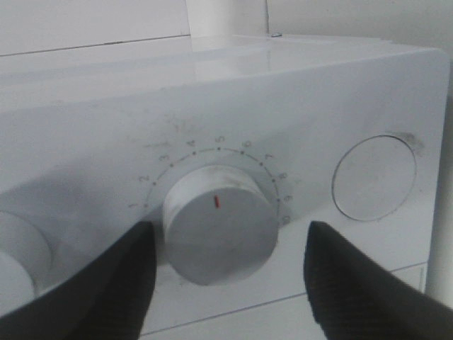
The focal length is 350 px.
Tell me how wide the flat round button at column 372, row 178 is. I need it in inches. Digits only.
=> 1.4
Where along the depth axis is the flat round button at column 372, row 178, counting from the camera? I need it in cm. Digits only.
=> 13.6
